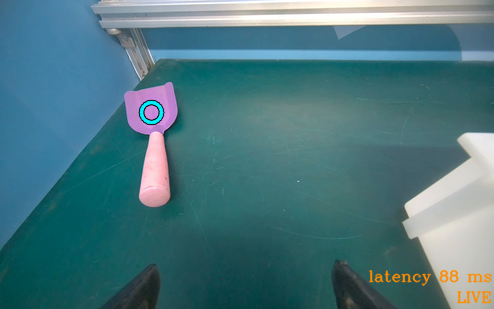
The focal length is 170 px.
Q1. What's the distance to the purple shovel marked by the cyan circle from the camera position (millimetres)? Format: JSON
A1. {"value_mm": 228}

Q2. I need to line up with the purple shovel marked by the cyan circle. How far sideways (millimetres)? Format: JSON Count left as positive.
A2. {"left_mm": 120}

